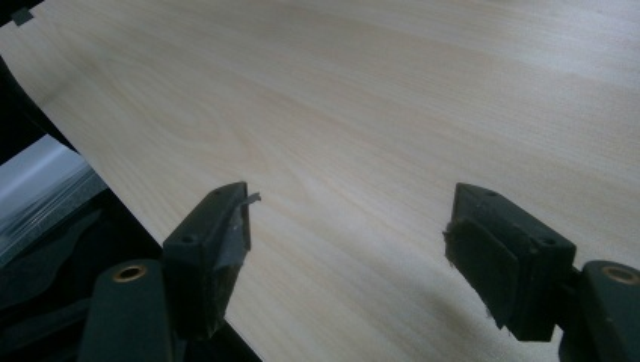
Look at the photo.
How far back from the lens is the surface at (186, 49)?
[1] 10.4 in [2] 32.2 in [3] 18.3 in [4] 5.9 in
1
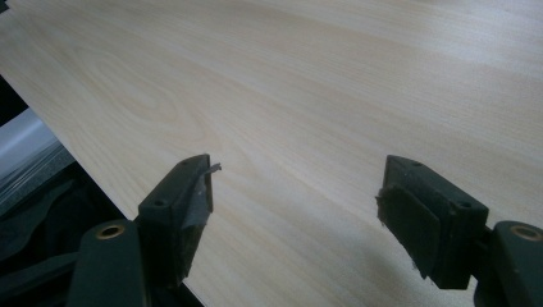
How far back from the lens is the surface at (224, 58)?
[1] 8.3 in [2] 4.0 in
1
